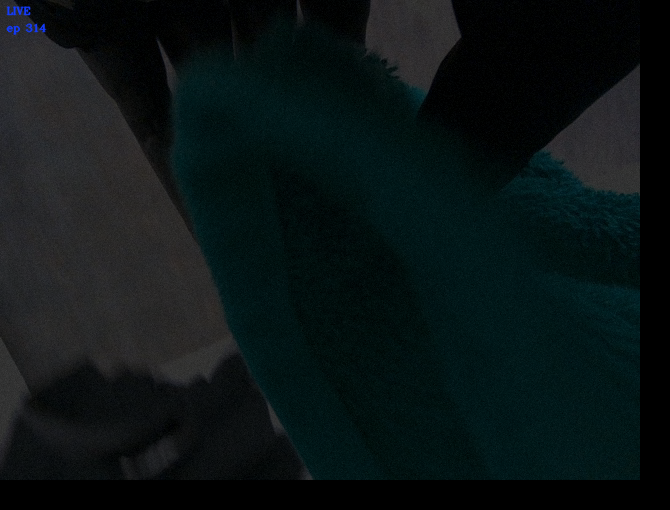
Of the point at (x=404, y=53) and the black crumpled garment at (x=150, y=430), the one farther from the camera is the point at (x=404, y=53).
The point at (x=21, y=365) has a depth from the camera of 22 inches.
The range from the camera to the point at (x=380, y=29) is 26 inches.
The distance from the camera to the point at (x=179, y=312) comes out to 24 inches.
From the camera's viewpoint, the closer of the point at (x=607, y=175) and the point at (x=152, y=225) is the point at (x=152, y=225).
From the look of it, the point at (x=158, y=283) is 24 inches from the camera.
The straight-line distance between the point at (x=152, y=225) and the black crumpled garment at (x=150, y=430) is 14 inches.
